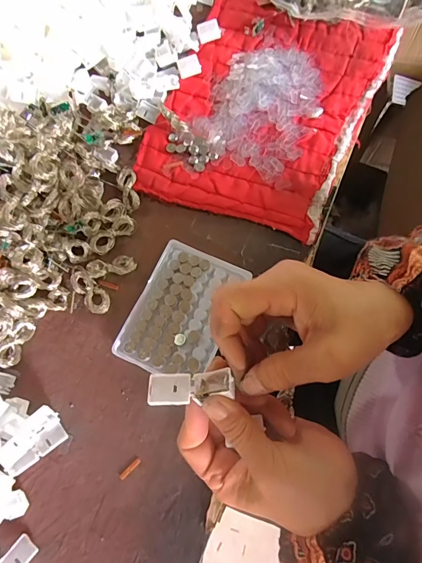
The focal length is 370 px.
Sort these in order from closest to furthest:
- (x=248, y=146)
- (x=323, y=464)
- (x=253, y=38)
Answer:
1. (x=323, y=464)
2. (x=248, y=146)
3. (x=253, y=38)

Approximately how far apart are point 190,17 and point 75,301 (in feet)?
1.276

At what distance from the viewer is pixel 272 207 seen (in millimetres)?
397

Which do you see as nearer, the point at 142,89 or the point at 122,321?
the point at 122,321

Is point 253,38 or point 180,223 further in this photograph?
point 253,38

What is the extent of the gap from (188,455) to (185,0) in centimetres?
52.4

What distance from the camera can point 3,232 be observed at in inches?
13.31

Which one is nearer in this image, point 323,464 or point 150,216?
point 323,464

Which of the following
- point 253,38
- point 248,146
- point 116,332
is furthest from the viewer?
point 253,38

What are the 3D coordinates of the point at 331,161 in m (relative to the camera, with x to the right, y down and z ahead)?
(0.133, -0.132, 0.412)

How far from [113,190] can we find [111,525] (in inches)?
12.72

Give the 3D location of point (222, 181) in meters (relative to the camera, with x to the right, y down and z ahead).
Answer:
(0.013, -0.110, 0.410)

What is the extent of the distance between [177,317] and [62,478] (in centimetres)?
17.8

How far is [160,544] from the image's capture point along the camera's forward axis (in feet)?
1.059

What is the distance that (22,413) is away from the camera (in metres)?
0.346

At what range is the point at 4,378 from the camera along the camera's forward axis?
1.176 ft

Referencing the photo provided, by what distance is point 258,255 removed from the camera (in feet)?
1.271

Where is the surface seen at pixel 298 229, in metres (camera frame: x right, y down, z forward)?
(0.092, -0.054, 0.390)

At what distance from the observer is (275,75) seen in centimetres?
43.4

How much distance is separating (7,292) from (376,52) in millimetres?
493

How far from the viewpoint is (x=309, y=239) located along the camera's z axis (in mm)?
389

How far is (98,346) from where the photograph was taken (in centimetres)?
37.3

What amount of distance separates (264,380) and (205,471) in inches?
3.20
